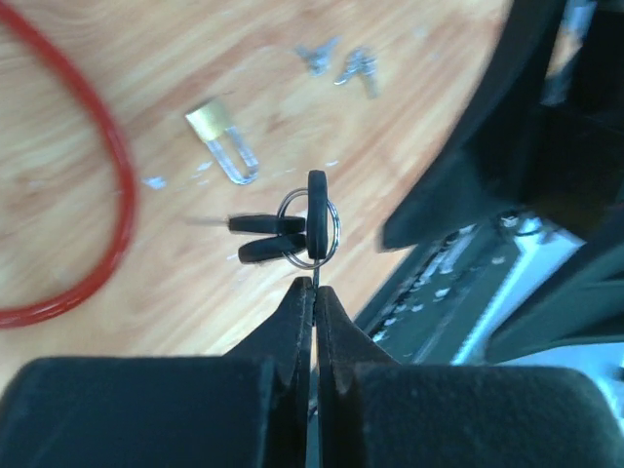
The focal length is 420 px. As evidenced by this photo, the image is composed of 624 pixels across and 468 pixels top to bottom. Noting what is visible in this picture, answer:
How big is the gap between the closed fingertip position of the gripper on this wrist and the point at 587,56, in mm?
137

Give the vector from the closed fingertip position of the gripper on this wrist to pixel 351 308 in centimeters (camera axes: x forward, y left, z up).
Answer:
(28.4, -4.0, -5.7)

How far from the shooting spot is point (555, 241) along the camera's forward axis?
63.5cm

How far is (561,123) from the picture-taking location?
167 millimetres

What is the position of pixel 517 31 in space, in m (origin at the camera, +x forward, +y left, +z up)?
(0.158, -0.078, 0.077)

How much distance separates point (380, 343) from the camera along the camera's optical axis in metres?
0.457

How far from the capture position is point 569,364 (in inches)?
26.65

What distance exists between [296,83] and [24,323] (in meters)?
0.287

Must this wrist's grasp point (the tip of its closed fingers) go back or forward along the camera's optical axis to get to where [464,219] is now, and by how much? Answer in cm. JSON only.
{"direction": "forward", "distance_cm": 3.3}

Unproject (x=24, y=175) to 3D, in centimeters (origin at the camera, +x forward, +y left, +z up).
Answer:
(28.1, 19.2, 3.9)

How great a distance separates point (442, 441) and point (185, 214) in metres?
0.329

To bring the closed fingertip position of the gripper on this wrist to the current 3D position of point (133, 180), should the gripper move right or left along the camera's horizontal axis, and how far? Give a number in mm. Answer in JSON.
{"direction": "left", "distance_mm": 132}

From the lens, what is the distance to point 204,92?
1.125ft

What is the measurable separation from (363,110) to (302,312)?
35.6cm

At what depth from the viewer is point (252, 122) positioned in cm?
36.6

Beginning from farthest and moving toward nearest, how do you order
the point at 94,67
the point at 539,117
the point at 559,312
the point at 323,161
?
1. the point at 323,161
2. the point at 94,67
3. the point at 539,117
4. the point at 559,312

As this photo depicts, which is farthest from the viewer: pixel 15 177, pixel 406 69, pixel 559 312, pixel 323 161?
pixel 406 69

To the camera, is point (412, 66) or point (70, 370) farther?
point (412, 66)

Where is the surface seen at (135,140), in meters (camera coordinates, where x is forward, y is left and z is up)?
(0.317, 0.133, 0.070)

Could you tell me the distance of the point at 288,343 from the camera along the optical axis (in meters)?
0.088

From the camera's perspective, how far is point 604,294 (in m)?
0.125

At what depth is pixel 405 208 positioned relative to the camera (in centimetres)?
16.5

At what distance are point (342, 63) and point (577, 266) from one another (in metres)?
0.349

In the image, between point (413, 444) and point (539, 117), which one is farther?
point (539, 117)

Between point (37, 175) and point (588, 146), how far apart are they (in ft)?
1.044

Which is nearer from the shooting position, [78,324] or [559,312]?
[559,312]

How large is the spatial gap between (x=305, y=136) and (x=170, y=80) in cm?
12.7
